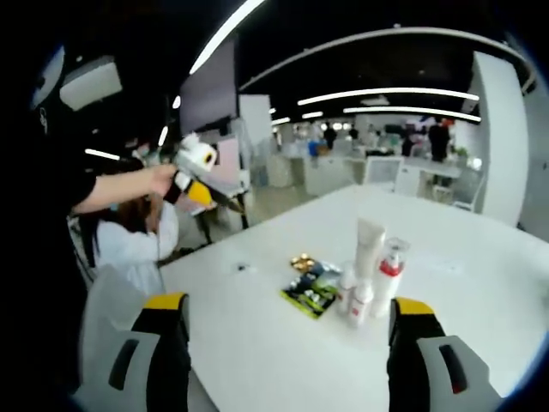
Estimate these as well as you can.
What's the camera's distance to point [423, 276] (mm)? around 351 millimeters
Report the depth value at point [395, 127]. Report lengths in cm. around 389.9 centimeters
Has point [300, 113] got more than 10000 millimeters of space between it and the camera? no
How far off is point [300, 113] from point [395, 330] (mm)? around 5967 millimeters
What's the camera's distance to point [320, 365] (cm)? around 22.1 centimeters
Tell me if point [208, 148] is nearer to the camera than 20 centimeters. no
